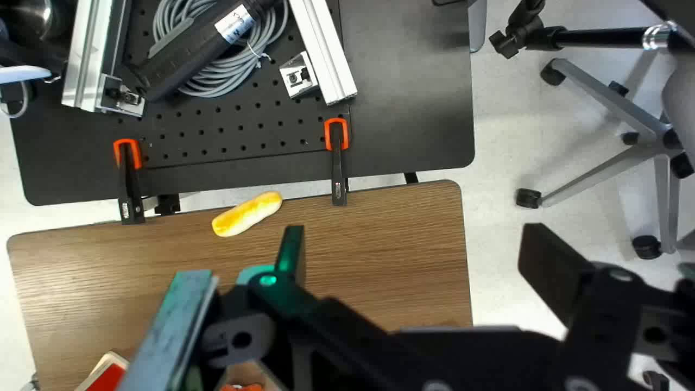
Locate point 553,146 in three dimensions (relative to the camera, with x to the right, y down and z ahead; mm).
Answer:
(613, -152, 1193)

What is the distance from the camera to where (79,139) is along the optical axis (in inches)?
20.54

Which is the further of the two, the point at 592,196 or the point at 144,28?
the point at 592,196

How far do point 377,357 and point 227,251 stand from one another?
0.496 meters

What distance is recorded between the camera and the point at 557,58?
3.759ft

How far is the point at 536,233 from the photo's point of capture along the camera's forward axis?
5.88 inches

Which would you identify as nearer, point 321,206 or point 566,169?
point 321,206

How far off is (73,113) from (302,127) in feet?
0.983

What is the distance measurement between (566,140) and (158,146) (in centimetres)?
112.5

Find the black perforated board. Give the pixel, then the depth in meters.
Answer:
(231, 139), 0.511 meters

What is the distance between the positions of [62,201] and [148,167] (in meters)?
0.128

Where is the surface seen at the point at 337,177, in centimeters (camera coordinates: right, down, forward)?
(-1.3, -2.4, 49.1)

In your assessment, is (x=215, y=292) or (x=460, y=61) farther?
(x=460, y=61)

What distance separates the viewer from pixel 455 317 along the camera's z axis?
1.798 ft

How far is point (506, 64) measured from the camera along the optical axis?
1171 millimetres

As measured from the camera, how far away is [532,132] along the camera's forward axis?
46.87 inches

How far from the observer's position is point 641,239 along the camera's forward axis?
1.187 meters

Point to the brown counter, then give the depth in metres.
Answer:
(380, 245), 0.537 metres

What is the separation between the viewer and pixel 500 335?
9.5cm
